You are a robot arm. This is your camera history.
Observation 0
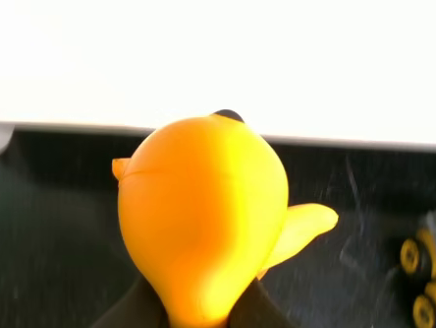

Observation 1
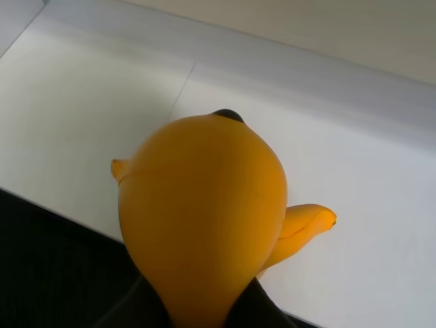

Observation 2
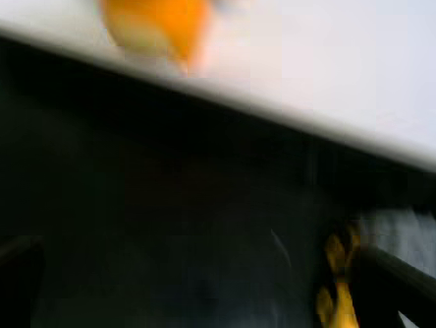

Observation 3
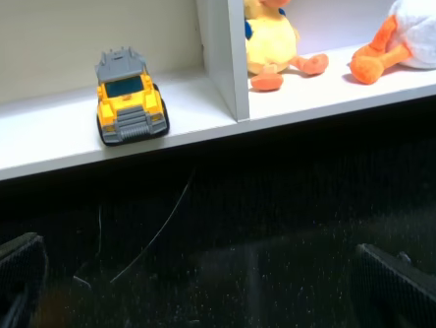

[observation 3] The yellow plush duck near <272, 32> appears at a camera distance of 35 centimetres.
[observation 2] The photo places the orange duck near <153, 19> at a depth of 17 centimetres.
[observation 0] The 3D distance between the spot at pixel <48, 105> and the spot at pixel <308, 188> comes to 25 centimetres.
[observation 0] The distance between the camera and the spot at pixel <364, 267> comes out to 29 centimetres.
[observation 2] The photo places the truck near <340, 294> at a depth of 26 centimetres.
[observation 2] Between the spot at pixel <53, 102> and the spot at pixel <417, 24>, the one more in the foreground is the spot at pixel <417, 24>.
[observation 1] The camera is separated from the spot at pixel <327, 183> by 22 centimetres.
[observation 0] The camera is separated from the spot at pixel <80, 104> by 25 centimetres.
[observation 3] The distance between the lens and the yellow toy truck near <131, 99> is 26 centimetres.
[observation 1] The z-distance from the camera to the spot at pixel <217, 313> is 7 centimetres.
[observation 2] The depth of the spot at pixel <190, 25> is 19 centimetres.
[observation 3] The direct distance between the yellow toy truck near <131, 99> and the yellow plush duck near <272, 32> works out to 18 centimetres.
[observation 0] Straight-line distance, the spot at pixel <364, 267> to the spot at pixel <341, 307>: 4 centimetres.
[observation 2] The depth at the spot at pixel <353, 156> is 31 centimetres.
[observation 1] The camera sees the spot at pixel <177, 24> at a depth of 28 centimetres.
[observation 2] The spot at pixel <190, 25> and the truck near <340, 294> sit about 22 centimetres from each other.
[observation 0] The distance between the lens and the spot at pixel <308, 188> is 32 centimetres.
